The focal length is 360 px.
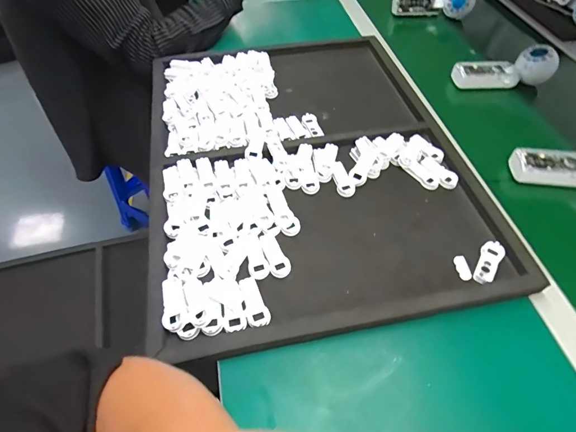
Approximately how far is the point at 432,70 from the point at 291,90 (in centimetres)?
43.4

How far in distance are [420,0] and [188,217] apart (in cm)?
70.0

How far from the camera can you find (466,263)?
1.351 feet

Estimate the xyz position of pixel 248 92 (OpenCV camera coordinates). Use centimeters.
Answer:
(-6.5, -20.1, 58.1)

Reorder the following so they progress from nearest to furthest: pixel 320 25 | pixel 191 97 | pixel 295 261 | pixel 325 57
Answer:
1. pixel 295 261
2. pixel 191 97
3. pixel 325 57
4. pixel 320 25

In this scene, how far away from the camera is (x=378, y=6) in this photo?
100.0 cm

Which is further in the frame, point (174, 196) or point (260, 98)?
point (260, 98)

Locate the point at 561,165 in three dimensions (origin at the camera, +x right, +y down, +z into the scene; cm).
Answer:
(37.7, -7.0, 49.2)

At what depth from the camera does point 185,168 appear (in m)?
0.485

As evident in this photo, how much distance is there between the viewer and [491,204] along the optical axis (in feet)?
1.509

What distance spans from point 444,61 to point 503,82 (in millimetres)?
243

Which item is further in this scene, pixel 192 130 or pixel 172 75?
pixel 172 75

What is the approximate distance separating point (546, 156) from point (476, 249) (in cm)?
20.1

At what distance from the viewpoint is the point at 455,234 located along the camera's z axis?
439mm

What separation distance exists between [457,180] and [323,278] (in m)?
0.241

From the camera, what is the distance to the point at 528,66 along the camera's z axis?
615 millimetres

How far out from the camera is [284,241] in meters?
0.432

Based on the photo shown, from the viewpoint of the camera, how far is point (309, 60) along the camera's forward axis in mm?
647

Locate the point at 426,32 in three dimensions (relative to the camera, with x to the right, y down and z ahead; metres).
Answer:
(0.314, -0.415, 0.808)

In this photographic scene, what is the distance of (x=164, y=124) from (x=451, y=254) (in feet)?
1.439

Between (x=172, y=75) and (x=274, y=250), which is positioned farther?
(x=172, y=75)

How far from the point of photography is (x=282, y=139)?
0.525m

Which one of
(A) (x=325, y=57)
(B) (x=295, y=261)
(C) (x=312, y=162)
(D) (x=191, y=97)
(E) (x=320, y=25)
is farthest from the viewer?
(E) (x=320, y=25)
